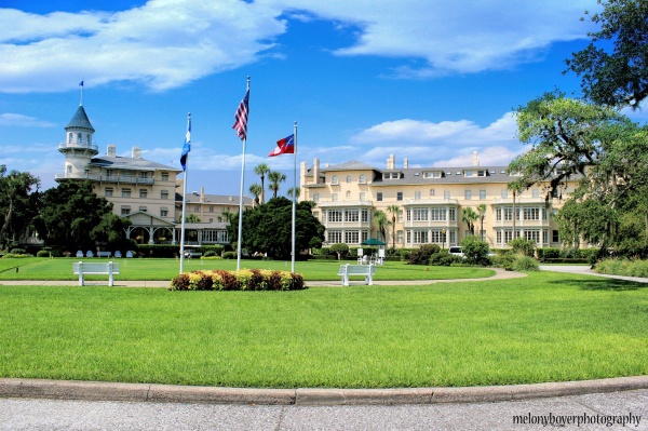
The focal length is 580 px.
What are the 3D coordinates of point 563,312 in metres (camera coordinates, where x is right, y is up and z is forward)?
(5.45, -2.21, 13.13)

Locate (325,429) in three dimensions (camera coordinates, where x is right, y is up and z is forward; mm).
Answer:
(16, -2067, 5570)

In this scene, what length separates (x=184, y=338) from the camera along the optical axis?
923 cm

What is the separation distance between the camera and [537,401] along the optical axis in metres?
6.50

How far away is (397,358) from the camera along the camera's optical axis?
7.86 m

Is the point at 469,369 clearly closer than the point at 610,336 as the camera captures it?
Yes

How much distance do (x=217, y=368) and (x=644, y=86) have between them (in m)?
17.1

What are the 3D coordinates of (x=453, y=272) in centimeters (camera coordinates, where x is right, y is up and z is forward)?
(721, -320, 3219)

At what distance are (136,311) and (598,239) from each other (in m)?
26.2

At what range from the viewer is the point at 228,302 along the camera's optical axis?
1463 cm

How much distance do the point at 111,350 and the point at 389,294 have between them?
10.7 metres

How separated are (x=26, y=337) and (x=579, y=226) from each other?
2166 centimetres

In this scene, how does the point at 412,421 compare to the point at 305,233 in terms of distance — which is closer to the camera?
the point at 412,421

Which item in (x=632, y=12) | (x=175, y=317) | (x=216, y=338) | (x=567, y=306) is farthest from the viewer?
(x=632, y=12)

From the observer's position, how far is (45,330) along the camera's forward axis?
9812 millimetres

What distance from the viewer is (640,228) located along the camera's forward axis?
3928 centimetres

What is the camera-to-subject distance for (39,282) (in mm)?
21031

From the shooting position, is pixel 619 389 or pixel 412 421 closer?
pixel 412 421

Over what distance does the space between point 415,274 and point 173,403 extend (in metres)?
23.3

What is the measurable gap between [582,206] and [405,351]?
14707mm

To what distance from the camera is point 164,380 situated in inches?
261

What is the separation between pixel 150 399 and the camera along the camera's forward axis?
6.35 m

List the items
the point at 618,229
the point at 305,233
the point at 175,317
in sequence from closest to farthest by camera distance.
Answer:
the point at 175,317, the point at 618,229, the point at 305,233
